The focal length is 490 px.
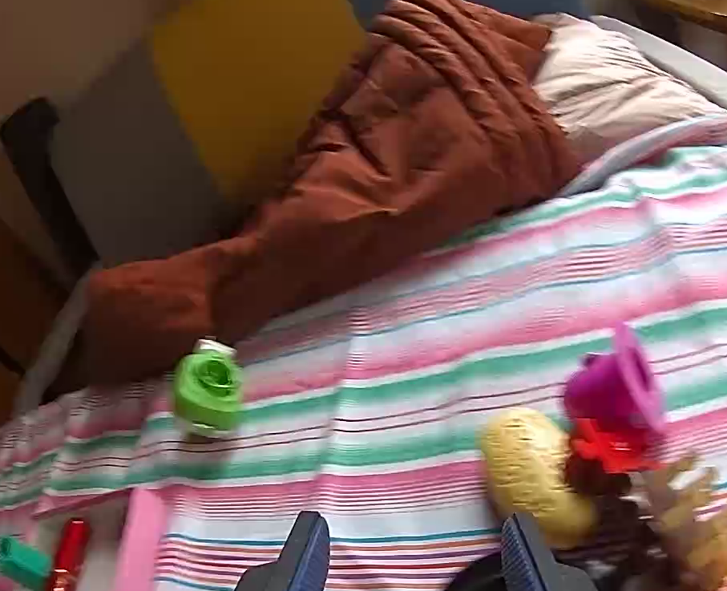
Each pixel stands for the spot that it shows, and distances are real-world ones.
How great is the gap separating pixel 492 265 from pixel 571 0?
25.65 inches

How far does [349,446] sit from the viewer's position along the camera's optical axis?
0.283 metres

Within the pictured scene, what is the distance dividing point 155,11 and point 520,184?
103.0 centimetres

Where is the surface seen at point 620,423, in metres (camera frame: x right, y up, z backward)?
(0.112, -0.052, -0.188)

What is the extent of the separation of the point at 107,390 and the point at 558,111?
0.562 metres

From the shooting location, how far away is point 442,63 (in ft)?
1.374

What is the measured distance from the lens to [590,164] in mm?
395

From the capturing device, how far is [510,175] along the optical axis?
0.375 m

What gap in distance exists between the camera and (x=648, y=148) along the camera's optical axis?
1.184 feet

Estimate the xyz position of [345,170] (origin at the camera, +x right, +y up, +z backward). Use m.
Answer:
(-0.017, 0.107, -0.410)

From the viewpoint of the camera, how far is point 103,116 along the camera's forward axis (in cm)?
90.7

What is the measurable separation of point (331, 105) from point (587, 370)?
45.6 centimetres

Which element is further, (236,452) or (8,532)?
(8,532)

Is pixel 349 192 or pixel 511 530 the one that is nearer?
pixel 511 530

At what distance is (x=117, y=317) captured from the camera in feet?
1.349

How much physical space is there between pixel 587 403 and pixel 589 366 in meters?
0.020

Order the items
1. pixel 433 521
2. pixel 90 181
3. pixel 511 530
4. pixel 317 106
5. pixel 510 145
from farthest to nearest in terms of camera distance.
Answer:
pixel 90 181 → pixel 317 106 → pixel 510 145 → pixel 433 521 → pixel 511 530

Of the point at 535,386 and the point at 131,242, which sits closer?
the point at 535,386

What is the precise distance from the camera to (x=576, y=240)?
12.45 inches

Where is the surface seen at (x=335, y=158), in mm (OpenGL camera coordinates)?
(-26, 123, -427)

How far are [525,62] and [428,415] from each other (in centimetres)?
43.1

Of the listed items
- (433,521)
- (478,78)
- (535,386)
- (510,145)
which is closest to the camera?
(433,521)

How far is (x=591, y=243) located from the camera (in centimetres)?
30.9
